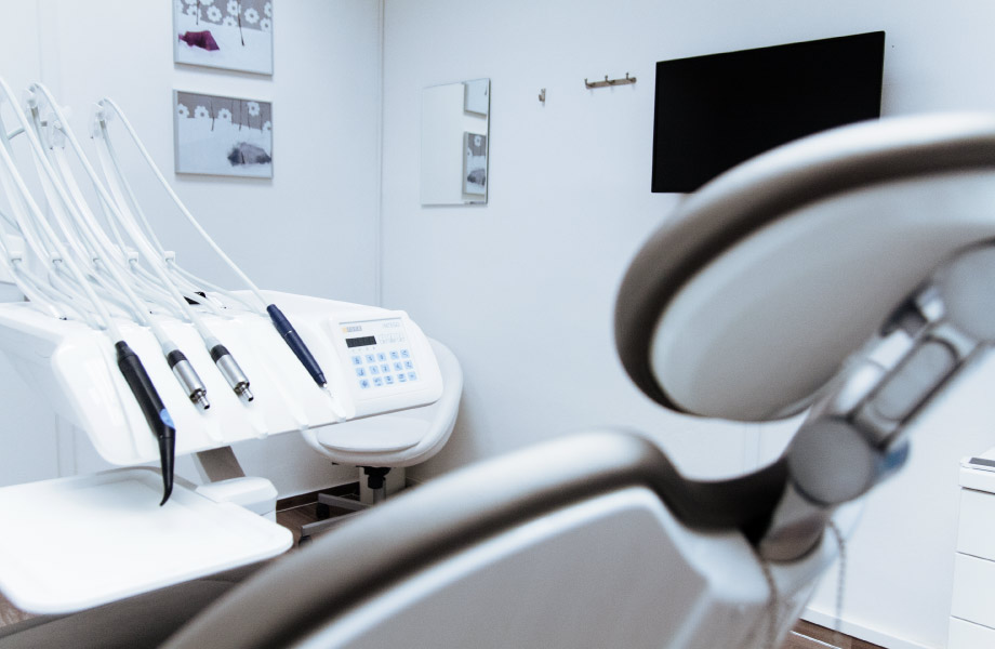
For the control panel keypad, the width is 0.13 metres.
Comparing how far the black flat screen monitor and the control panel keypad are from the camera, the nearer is the control panel keypad.
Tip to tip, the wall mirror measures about 0.40 metres.
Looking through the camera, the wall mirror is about 3.62 metres away.
